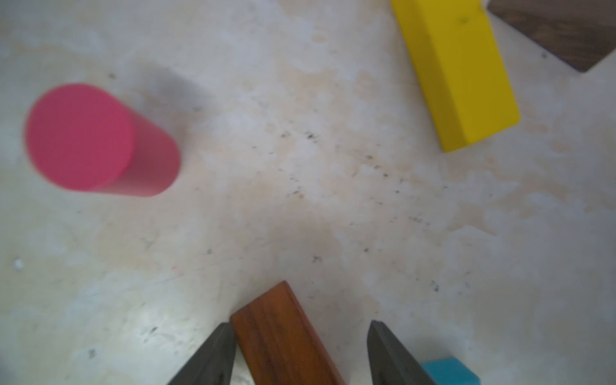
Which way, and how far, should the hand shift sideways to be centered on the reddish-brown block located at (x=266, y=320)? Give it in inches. 0.6 inches left, approximately.
